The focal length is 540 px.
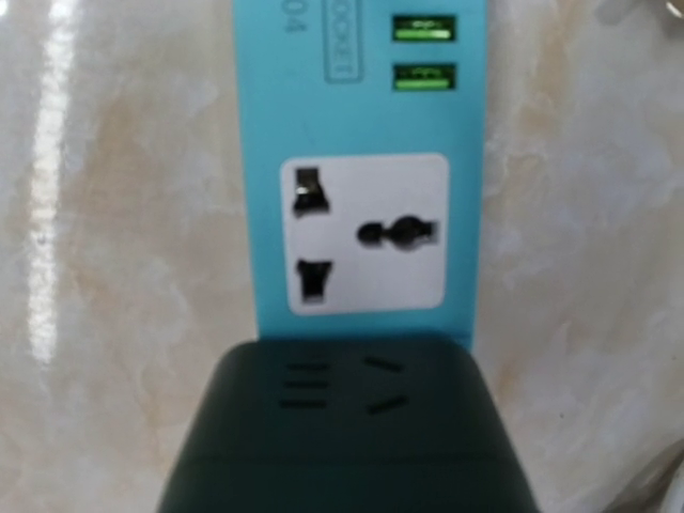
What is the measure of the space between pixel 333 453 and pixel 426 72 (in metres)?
0.066

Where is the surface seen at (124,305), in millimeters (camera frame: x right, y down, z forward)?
(-56, 13, 137)

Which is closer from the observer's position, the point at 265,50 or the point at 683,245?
the point at 265,50

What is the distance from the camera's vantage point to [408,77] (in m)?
0.094

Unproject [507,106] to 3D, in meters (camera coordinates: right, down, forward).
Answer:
(0.042, -0.037, 0.128)

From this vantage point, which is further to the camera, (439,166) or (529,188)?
(529,188)

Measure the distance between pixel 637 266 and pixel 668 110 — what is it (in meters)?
0.045

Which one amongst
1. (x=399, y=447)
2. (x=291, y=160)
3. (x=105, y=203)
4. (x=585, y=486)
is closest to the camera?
(x=399, y=447)

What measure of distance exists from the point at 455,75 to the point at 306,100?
2.8cm

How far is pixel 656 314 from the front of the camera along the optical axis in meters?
0.154

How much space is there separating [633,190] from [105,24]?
0.141 m

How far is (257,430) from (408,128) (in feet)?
0.190

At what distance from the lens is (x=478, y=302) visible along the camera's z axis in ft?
0.481

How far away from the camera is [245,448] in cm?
7.5

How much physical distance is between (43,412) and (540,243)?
150 mm

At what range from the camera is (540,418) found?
0.537 feet

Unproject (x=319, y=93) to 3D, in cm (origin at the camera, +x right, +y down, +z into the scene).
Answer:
(-0.3, -2.9, 9.3)

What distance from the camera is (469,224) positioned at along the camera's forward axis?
10.5 centimetres

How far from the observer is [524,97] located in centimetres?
12.7

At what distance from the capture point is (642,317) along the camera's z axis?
15.4 centimetres

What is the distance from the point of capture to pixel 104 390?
5.74 inches

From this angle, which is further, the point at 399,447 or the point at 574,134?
the point at 574,134

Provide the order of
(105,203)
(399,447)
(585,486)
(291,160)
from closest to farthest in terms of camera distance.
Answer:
(399,447) → (291,160) → (105,203) → (585,486)
